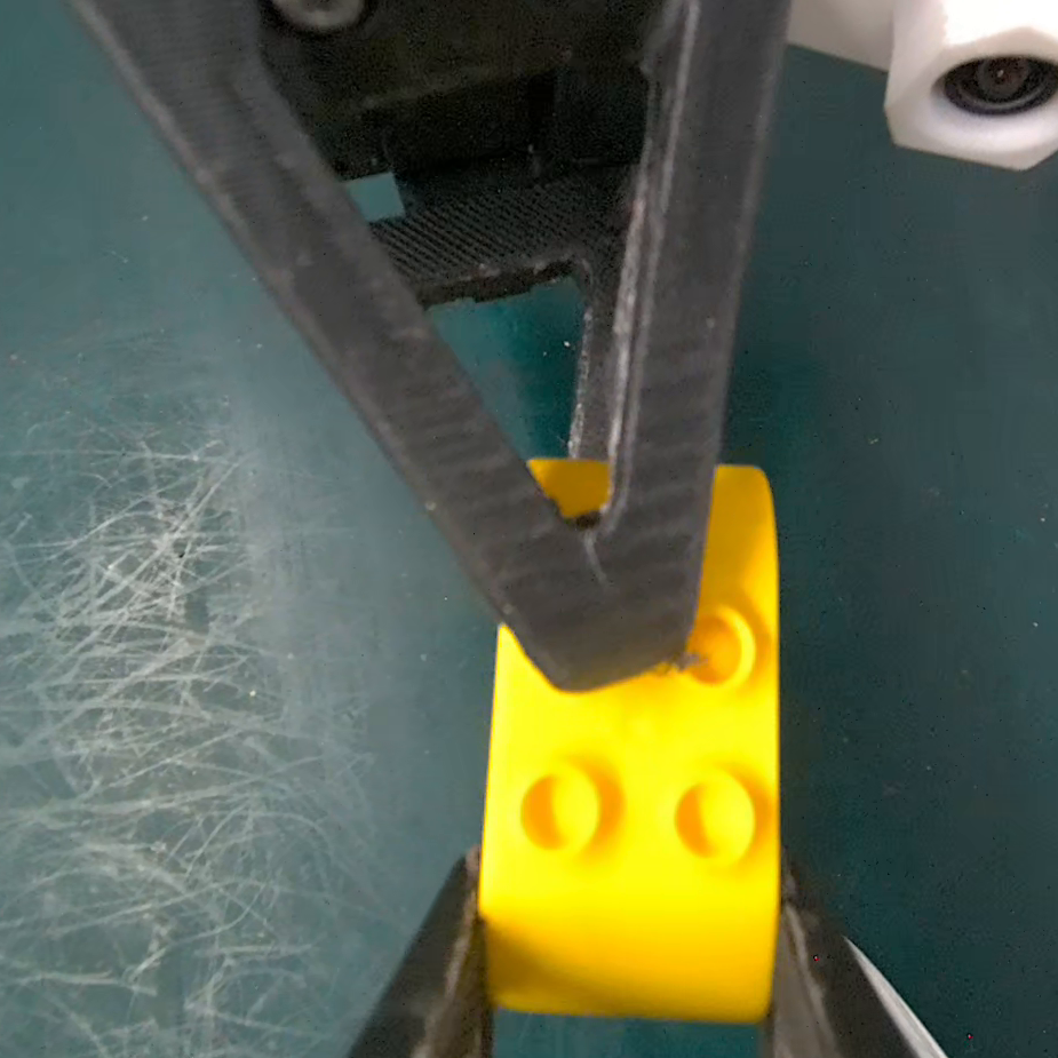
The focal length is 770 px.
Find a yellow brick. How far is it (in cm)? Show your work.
Location: (630, 813)
Edge pixels: (492, 739), (776, 745)
Apparent span = √((776 − 492)² + (745 − 739)²) = 284 px
Real span ≈ 3.2 cm
Depth = focal length × real span / apparent span = 770 × 3.2 / 284 = 8.7 cm
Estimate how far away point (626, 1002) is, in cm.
8.6
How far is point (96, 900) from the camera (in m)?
0.165
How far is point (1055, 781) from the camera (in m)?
0.180
